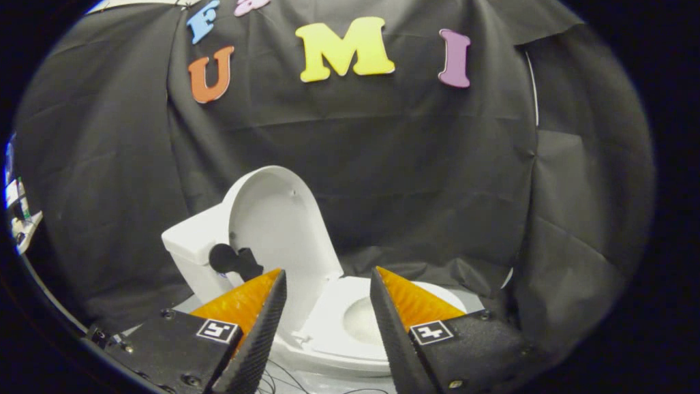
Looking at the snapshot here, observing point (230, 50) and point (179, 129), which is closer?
point (230, 50)

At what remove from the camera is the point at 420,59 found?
2.146 feet

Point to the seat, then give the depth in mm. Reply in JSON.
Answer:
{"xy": [341, 328], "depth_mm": 426}

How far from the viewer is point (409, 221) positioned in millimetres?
1040

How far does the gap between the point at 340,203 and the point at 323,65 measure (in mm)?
705

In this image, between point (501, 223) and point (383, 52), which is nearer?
point (383, 52)

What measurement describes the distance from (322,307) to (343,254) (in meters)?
0.68

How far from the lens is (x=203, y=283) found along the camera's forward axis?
26.6cm

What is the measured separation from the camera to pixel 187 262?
0.25m

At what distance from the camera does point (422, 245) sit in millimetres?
1081

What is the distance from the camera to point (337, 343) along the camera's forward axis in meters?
0.39

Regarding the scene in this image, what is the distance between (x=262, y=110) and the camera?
851 mm

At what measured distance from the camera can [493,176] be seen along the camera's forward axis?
2.622 ft

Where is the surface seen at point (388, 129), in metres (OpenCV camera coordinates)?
(0.160, -0.308, 0.840)

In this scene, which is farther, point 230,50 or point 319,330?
point 230,50

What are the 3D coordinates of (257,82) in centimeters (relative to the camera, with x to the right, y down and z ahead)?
(-40.1, -57.8, 78.4)

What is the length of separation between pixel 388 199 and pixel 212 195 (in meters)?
0.95

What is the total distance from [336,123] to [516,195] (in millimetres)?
869
